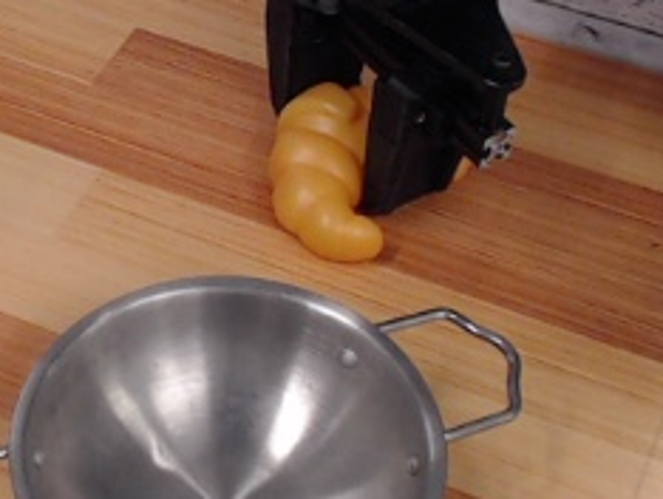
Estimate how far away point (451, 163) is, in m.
0.472
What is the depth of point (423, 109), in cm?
44.0
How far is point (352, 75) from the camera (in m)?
0.500
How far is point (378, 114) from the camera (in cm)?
45.1
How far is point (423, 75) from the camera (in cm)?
44.3
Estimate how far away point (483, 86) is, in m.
0.421
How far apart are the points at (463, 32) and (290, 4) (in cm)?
5.6
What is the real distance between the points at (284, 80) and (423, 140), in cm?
5.6
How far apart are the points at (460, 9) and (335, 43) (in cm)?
5.3
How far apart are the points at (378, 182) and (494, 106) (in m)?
0.047
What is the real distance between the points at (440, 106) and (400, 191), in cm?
3.0
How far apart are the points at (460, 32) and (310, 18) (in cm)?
5.2
